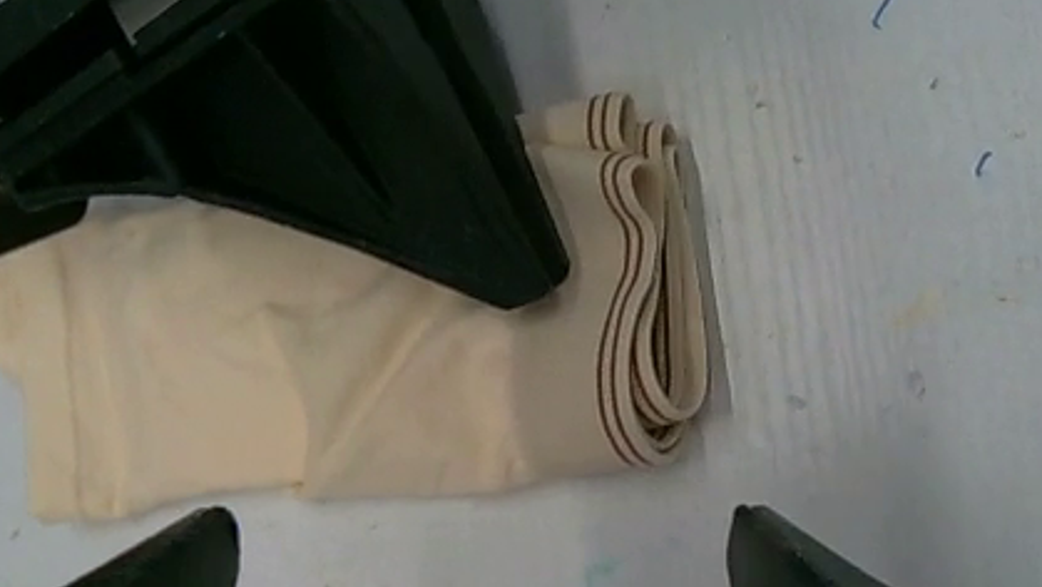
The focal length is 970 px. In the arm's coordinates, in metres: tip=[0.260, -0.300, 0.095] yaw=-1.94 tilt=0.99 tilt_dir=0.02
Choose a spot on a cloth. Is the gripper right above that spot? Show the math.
Cloth: pixel (195, 351)
Where the gripper would land: (683, 489)
Offset right in the picture ≈ -0.137 m
Offset up in the picture ≈ 0.034 m
Picture right, in the arm's axes = (cos(yaw), sin(yaw)) = (cos(-1.94), sin(-1.94)) = (-0.361, -0.933)
Picture up, in the arm's axes = (-sin(yaw), cos(yaw)) = (0.933, -0.361)
Move = offset right × picture right + offset up × picture up = -0.137 × (-0.361, -0.933) + 0.034 × (0.933, -0.361) = (0.081, 0.116) m
New position = tip + move = (0.260, -0.300) + (0.081, 0.116) = (0.341, -0.184) m
Length of the move = √(0.081² + 0.116²) = 0.141 m
Lined up (within 0.02 m)? 0.141 ≥ 0.02, so no
